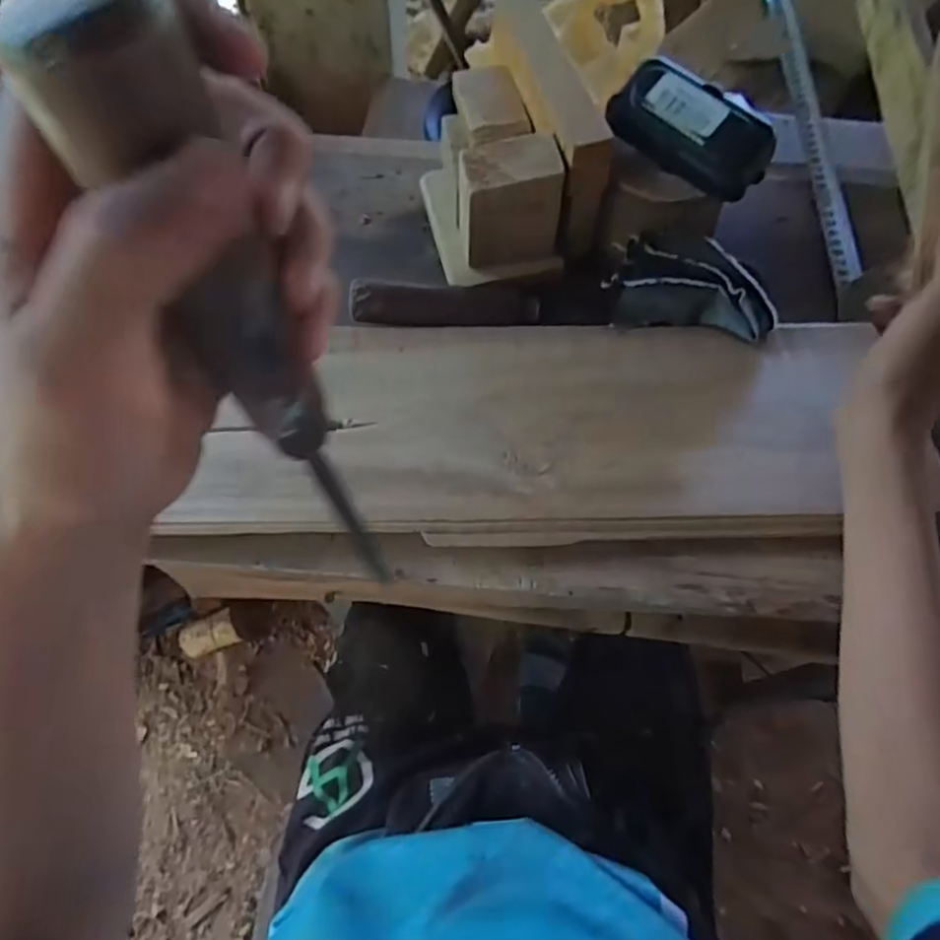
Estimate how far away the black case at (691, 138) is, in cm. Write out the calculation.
Opposite edges: (616, 93), (763, 178)
Real span ≈ 11.0 cm
Span in the image = √((763 − 616)² + (178 − 93)²) = 170 px
Focal length ≈ 630 px
Depth = focal length × real span / span in the image = 630 × 11.0 / 170 = 40.8 cm
